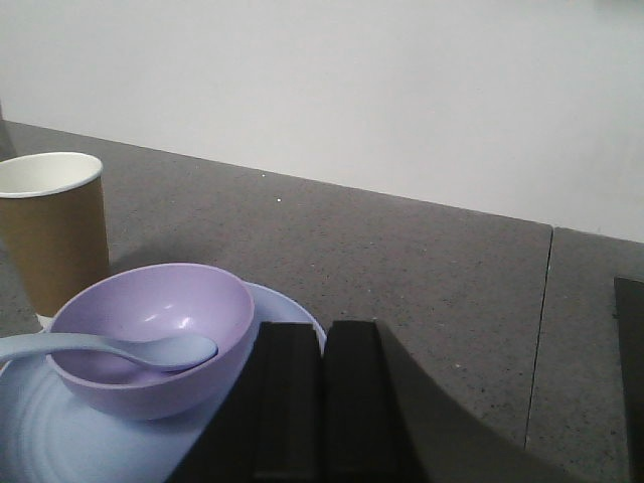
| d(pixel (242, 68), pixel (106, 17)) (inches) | 10.0 |
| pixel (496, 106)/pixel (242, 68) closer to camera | pixel (496, 106) |
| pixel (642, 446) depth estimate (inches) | 12.6 |
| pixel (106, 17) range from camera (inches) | 30.8 |
